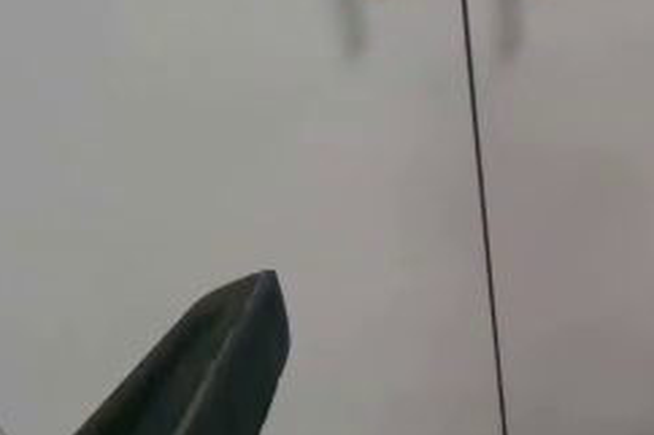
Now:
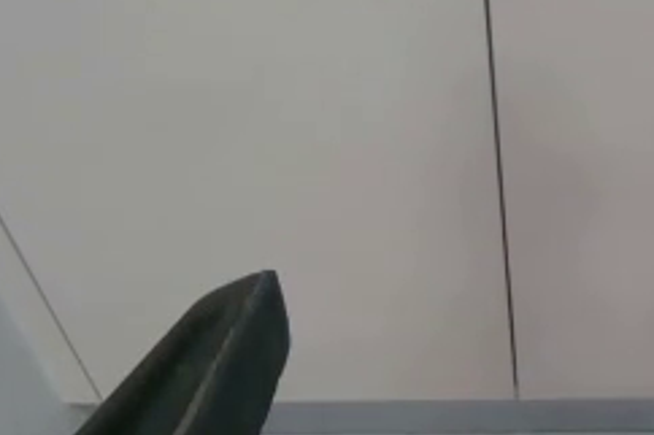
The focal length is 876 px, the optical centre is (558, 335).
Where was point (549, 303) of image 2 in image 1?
[547, 402]
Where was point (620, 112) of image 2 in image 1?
[629, 205]
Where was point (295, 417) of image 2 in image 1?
out of view
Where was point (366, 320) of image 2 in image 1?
[339, 419]
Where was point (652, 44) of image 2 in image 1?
out of view
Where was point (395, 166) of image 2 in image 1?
[368, 262]
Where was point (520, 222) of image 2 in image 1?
[513, 320]
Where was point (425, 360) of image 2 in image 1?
out of view
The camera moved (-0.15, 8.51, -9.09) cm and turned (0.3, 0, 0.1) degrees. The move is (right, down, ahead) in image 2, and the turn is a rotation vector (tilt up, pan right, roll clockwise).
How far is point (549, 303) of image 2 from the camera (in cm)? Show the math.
In image 1: (547, 402)
Lens distortion: small
Corrected for the turn = (547, 402) rotated by (-0.3, 0, -0.1) degrees = (547, 407)
Parallax in y = 407 - 303 = 104 px
Pixels from centre = 407 - 335 = 72 px
Depth = (focal length * move down - pixels from centre * move ahead) / parallax = (876 * 8.51 - 72 * (-9.09)) / 104 = (7454.76 - (-654.48)) / 104 = 8109.24 / 104 = 78.0 cm
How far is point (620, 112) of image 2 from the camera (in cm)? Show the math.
In image 1: (629, 205)
Lens distortion: small
Corrected for the turn = (629, 205) rotated by (-0.3, 0, -0.1) degrees = (629, 210)
Parallax in y = 210 - 112 = 98 px
Pixels from centre = 210 - 335 = -125 px
Depth = (focal length * move down - pixels from centre * move ahead) / parallax = (876 * 8.51 - (-125) * (-9.09)) / 98 = (7454.76 - 1136.25) / 98 = 6318.51 / 98 = 64.5 cm
